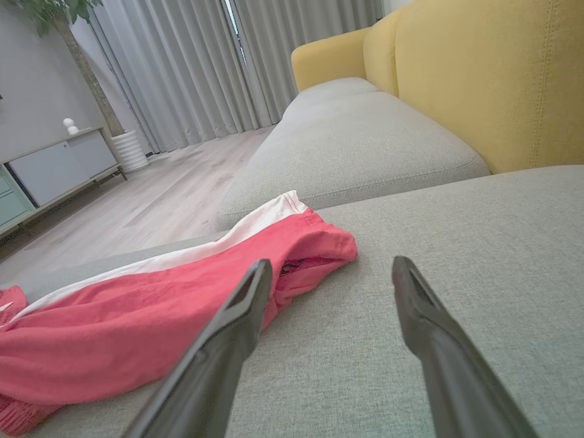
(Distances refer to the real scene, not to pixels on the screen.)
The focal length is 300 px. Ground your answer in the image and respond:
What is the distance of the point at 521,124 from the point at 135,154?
11.036 feet

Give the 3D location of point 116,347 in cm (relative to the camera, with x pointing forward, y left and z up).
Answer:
(19.8, 11.2, -8.3)

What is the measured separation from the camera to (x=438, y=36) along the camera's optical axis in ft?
2.468

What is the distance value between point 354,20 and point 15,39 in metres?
2.931

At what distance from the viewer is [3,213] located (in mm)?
1921

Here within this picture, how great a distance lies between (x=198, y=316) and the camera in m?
0.197

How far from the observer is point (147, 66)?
3.529 m

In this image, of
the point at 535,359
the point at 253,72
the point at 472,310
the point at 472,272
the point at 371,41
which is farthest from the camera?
the point at 253,72

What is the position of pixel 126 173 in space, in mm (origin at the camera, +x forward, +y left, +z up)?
(3231, 1647, 445)

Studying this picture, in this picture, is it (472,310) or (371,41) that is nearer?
(472,310)

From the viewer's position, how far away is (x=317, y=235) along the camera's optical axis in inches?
9.50

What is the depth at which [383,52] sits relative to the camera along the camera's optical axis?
152.3 cm

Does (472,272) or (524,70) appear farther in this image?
(524,70)

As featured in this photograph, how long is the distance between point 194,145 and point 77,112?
110.4 centimetres

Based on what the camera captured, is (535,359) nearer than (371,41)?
Yes

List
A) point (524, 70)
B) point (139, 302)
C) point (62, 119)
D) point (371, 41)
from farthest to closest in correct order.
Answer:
point (62, 119), point (371, 41), point (524, 70), point (139, 302)

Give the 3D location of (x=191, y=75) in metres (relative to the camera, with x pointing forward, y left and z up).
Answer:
(3.522, 1.078, 1.555)

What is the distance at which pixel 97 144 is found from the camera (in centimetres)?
271.2

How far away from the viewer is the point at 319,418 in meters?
0.154

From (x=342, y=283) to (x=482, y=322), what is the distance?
0.106 meters

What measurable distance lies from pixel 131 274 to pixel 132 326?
11.2cm

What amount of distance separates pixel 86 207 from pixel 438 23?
263.8 centimetres

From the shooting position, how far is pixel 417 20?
0.962m
